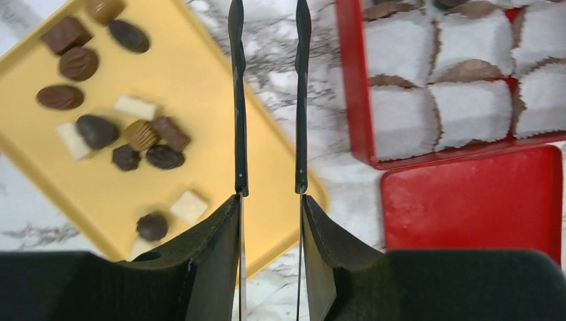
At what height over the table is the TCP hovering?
15.8 cm
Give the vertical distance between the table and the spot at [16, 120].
2.5 cm
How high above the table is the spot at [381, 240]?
0.0 cm
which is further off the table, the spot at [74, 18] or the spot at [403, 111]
the spot at [74, 18]
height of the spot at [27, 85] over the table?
2.3 cm
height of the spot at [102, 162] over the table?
2.0 cm
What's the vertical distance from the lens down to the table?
29.9 cm
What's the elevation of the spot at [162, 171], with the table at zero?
1.6 cm
